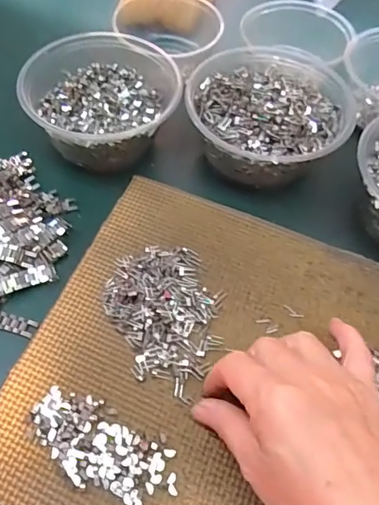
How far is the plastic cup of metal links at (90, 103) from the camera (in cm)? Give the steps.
Edges: (15, 91), (183, 91)
Real size ≈ 15.1 cm
Apparent size = 183 − 15 = 168 px
Focal length ≈ 480 px
Distance = focal length × real size ÷ apparent size = 480 × 15.1 ÷ 168 = 43.1 cm
